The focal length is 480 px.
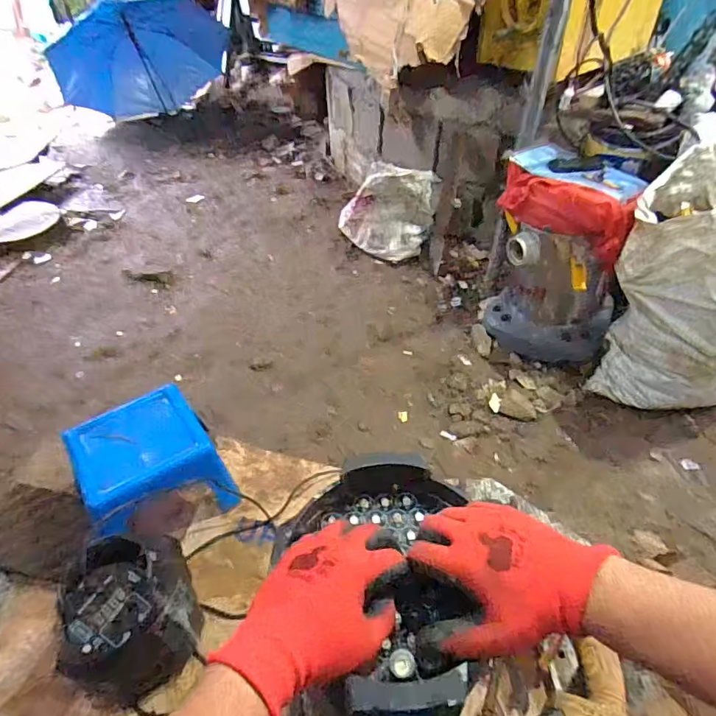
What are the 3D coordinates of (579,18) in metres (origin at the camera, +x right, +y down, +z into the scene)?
(0.566, -0.868, 1.227)

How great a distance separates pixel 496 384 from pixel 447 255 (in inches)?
22.48

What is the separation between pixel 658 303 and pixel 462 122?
0.888 metres

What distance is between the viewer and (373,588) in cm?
37.7

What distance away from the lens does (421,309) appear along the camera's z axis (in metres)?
1.604

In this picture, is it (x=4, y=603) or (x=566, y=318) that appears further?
(x=566, y=318)

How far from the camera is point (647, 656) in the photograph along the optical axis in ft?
1.052

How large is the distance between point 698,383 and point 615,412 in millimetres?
214

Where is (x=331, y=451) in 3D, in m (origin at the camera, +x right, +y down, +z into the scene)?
(-0.066, 0.235, 1.208)

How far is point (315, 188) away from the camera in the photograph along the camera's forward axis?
2.075 m

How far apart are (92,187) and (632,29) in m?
2.099

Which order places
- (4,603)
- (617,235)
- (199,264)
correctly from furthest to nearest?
(199,264)
(617,235)
(4,603)

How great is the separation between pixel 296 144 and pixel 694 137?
1711mm

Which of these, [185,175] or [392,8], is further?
[185,175]

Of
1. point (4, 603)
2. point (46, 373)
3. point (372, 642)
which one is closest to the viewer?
point (372, 642)

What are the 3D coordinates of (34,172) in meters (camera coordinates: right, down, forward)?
(-1.451, -0.830, 2.148)

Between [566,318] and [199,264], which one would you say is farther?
[199,264]

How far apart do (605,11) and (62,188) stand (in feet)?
7.035

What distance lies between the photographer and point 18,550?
968mm

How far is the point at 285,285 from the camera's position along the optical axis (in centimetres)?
164.1

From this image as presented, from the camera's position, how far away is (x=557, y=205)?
122.0 cm

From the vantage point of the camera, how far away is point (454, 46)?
1.426 meters

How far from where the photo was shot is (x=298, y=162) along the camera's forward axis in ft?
7.290
